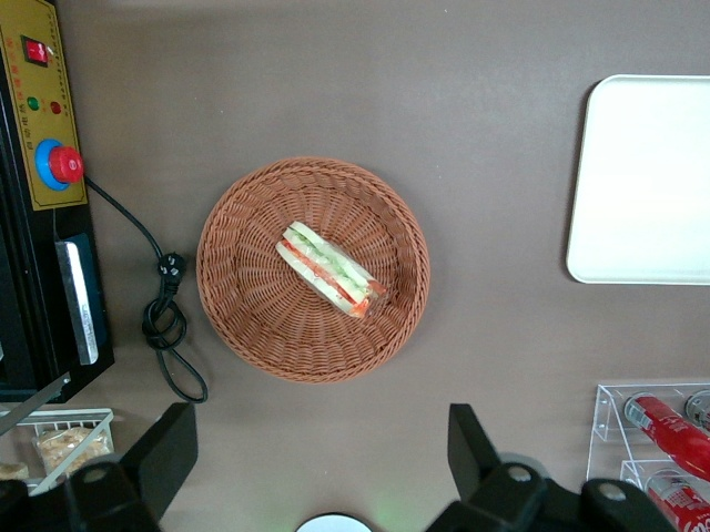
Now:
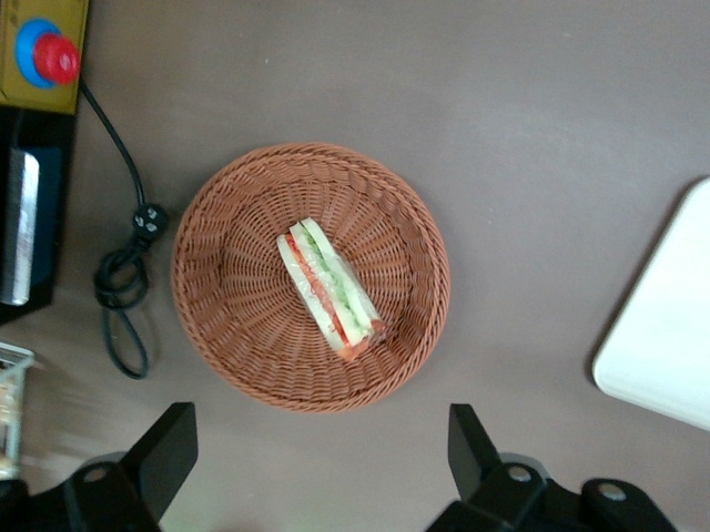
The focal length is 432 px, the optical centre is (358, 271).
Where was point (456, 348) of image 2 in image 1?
[450, 288]
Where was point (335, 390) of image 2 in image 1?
[363, 354]
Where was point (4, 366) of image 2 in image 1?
[93, 425]
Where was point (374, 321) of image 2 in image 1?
[371, 281]
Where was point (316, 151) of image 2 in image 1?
[282, 166]
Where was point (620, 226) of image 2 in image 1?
[545, 144]
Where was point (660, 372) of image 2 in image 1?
[624, 251]
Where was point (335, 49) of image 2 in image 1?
[271, 83]
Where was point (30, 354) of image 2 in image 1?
[109, 411]
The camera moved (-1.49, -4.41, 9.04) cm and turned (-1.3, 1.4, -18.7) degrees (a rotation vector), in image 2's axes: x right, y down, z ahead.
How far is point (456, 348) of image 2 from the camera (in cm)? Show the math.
In image 1: (450, 288)
Lens distortion: small
With the camera's turn undone = (450, 288) rotated by (1.3, -1.4, 18.7) degrees = (430, 305)
Shift in y = 305 − 348 = -43 px
Pixels from centre = 305 − 271 = 34 px
Depth = (focal length × move down − pixels from centre × move ahead) / shift = (432 × (-4.41) − 34 × 9.04) / (-43) = (-1905.12 − 307.36) / (-43) = -2212.48 / (-43) = 51.5 cm
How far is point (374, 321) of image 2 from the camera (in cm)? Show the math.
In image 1: (371, 281)
Lens distortion: small
With the camera's turn undone = (371, 281) rotated by (1.3, -1.4, 18.7) degrees = (358, 273)
Shift in y = 273 − 321 = -48 px
Pixels from centre = 273 − 271 = 2 px
Depth = (focal length × move down − pixels from centre × move ahead) / shift = (432 × (-4.41) − 2 × 9.04) / (-48) = (-1905.12 − 18.08) / (-48) = -1923.2 / (-48) = 40.1 cm
